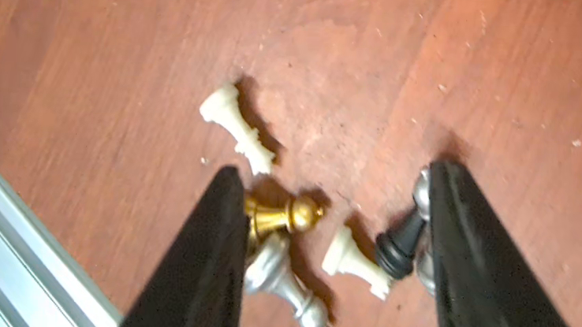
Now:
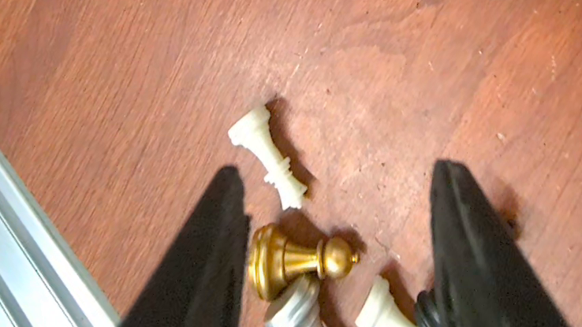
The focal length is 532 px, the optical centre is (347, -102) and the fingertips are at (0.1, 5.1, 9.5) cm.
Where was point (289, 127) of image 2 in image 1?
[256, 102]
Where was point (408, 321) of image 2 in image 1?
[369, 261]
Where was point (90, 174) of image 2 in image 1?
[73, 168]
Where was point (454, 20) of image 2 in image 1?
out of view
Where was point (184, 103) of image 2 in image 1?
[159, 91]
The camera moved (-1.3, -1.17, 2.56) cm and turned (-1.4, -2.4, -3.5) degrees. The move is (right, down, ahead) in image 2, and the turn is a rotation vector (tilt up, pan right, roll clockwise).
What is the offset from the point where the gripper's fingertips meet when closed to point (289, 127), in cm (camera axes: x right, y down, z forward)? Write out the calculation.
In image 1: (256, 102)
Lens distortion: small
Without the rotation = (256, 102) rotated by (1.4, 2.4, 3.5) degrees = (268, 81)
Parallax in y = 81 - 127 = -46 px
Pixels from centre = 81 - (-102) = 183 px
Depth = (focal length · move down - pixels from centre · move ahead) / parallax = (532 · (-1.17) - 183 · 2.56) / (-46) = (-622.44 - 468.48) / (-46) = -1090.92 / (-46) = 23.7 cm
Right of the camera ≈ -2.6 cm
Down from the camera ≈ 9.6 cm
Offset = (right, down, depth) - fingertips = (-2.6, 9.6, 23.7) - (0.1, 5.1, 9.5) = (-2.7, 4.5, 14.2) cm
Between the fingers? no
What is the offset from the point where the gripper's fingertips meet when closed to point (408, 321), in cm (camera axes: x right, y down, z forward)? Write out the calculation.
In image 1: (369, 261)
Lens distortion: small
Without the rotation = (369, 261) rotated by (1.4, 2.4, 3.5) degrees = (369, 244)
Parallax in y = 244 - 321 = -77 px
Pixels from centre = 244 - (-102) = 346 px
Depth = (focal length · move down - pixels from centre · move ahead) / parallax = (532 · (-1.17) - 346 · 2.56) / (-77) = (-622.44 - 885.76) / (-77) = -1508.2 / (-77) = 19.6 cm
Right of the camera ≈ 2.3 cm
Down from the camera ≈ 14.6 cm
Offset = (right, down, depth) - fingertips = (2.3, 14.6, 19.6) - (0.1, 5.1, 9.5) = (2.2, 9.5, 10.1) cm
Between the fingers? no
